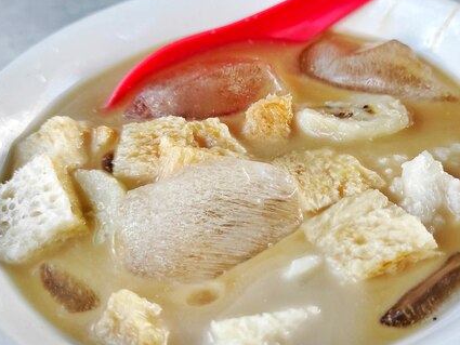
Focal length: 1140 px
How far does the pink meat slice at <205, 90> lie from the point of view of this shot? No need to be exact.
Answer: About 37 centimetres.
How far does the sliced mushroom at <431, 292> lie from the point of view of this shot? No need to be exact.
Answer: About 30 centimetres.
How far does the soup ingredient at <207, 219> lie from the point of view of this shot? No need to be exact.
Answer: About 32 centimetres.
